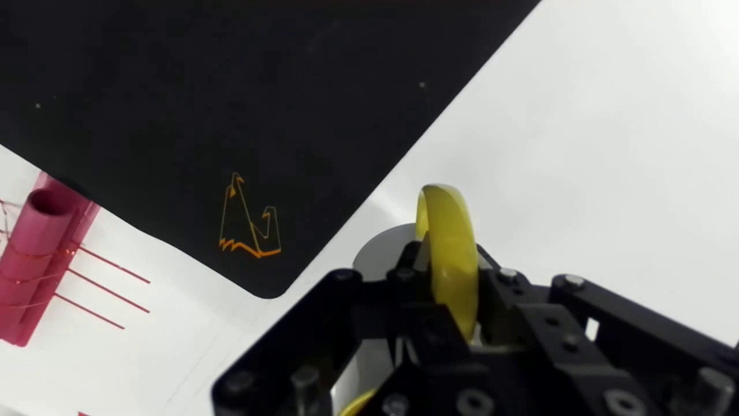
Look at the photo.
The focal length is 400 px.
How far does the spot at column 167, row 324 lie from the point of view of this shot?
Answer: roughly 13.1 in
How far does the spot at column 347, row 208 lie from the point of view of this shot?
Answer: roughly 10.6 in
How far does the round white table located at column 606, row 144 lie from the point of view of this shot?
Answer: roughly 9.3 in
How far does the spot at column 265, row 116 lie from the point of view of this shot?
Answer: roughly 9.6 in
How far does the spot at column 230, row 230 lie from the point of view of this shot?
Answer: roughly 11.1 in
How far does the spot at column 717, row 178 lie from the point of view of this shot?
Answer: roughly 9.5 in
